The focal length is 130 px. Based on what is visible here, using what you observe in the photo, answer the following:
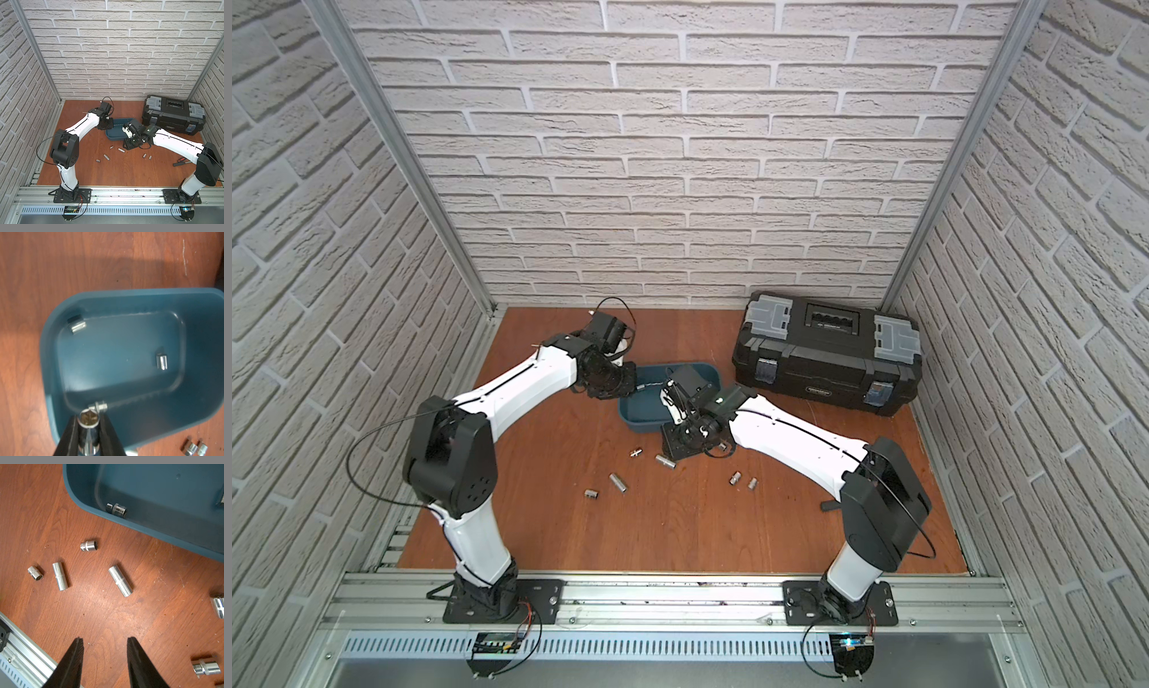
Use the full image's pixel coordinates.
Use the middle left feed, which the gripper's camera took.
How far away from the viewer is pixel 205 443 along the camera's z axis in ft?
1.057

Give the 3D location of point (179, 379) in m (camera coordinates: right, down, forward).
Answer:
(0.120, 0.060, 0.252)

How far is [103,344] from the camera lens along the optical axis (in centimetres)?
19.0

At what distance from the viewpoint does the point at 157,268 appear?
0.703ft

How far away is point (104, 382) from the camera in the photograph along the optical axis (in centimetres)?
19.7

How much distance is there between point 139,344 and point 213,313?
0.103 m

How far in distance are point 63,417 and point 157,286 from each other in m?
0.230

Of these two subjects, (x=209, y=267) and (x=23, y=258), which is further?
(x=209, y=267)

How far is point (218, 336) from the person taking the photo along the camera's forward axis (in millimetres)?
207

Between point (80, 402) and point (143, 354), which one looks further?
point (143, 354)

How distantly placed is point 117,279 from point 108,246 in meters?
0.043

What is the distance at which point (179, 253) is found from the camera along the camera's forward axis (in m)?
0.227

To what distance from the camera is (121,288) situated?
0.193 meters

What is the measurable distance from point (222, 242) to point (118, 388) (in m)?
0.301

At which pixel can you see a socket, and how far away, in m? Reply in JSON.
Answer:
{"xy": [87, 443], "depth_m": 0.071}

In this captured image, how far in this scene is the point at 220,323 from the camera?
0.200m

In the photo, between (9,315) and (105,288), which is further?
(105,288)

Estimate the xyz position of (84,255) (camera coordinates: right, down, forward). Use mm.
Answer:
(-38, -112, 166)
